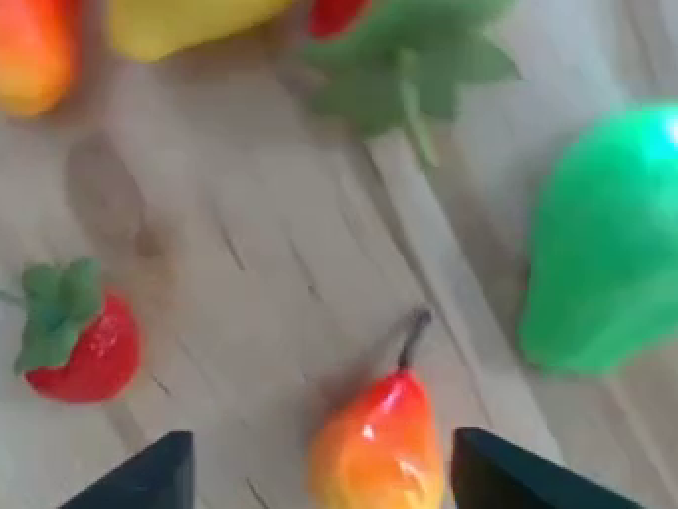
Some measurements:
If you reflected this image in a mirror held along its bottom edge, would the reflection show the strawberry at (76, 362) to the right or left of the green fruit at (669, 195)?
left
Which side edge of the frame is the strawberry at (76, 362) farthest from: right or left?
right
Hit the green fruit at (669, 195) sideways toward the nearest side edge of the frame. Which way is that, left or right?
right
